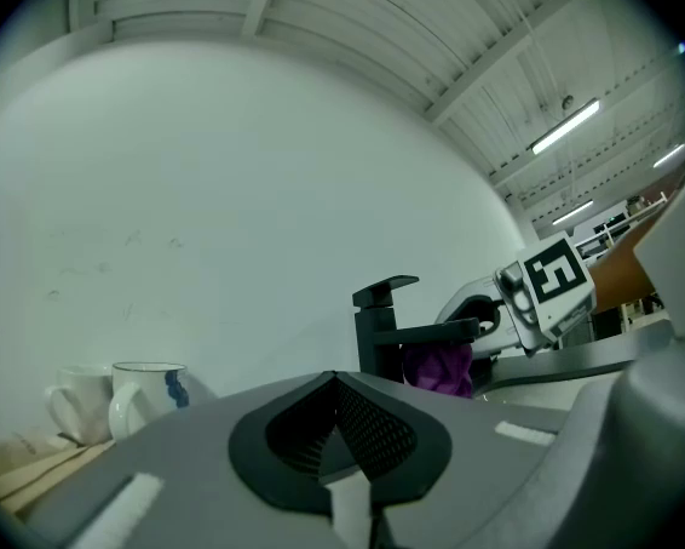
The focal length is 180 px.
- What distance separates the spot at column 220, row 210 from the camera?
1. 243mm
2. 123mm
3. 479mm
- 1
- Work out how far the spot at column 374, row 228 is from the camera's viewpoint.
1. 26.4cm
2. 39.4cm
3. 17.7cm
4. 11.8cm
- 2
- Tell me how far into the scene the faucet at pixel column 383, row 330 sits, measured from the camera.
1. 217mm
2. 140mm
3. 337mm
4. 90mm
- 1
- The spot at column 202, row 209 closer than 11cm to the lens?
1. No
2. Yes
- 1
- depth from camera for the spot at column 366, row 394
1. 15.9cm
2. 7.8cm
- 2
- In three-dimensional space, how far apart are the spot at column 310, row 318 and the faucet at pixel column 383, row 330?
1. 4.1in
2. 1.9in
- 1
